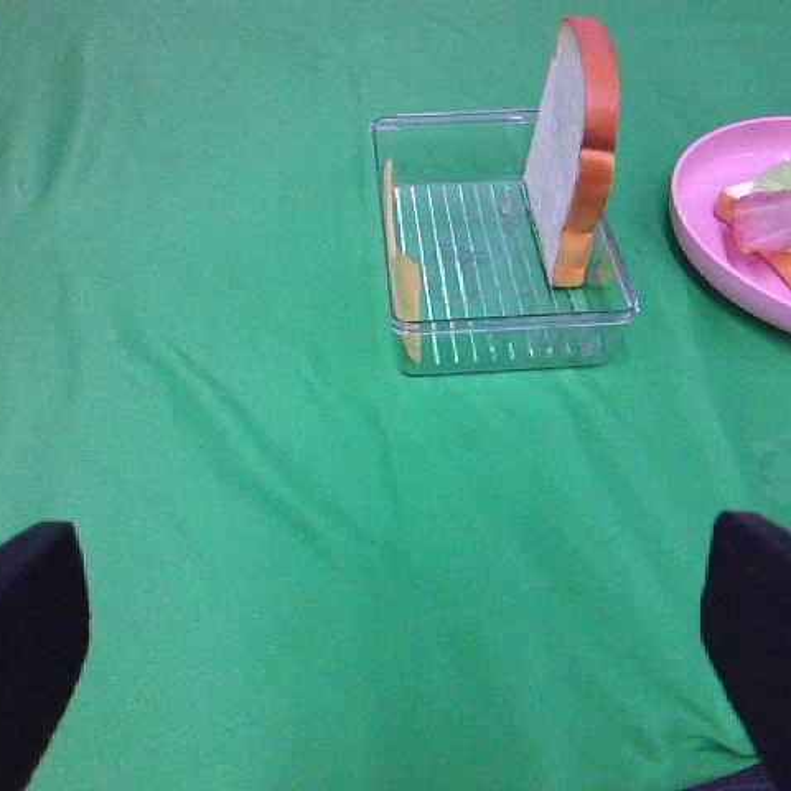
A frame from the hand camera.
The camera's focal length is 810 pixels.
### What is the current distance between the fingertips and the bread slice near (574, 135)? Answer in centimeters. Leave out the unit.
37

